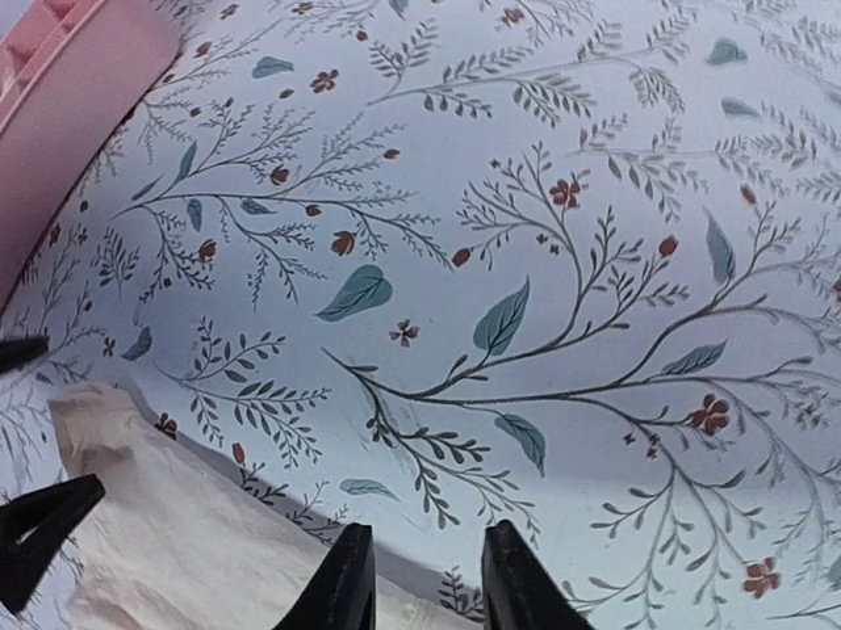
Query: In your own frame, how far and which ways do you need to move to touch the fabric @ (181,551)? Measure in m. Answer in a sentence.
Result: From the current fingertip position, the fabric @ (181,551) is reached by moving 0.112 metres left, 0.083 metres down and 0.041 metres forward.
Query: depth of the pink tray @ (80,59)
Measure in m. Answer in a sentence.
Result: The distance from the camera to the pink tray @ (80,59) is 0.195 metres.
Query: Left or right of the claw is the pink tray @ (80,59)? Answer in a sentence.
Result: Relative to the end effector, the pink tray @ (80,59) falls on the left.
